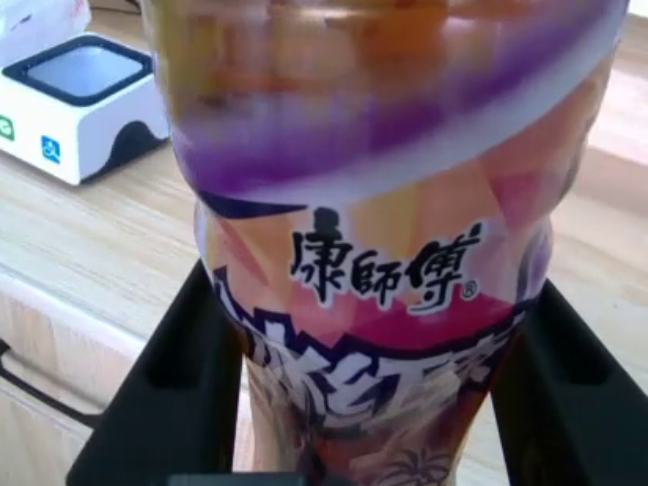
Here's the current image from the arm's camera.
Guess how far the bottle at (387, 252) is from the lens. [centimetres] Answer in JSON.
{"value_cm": 6.7}
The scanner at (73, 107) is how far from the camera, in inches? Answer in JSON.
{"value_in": 13.6}
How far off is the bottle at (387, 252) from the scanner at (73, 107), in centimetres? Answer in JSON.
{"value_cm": 34.2}
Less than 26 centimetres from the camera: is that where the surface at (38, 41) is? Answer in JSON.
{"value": false}
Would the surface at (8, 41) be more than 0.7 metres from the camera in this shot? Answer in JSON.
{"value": false}
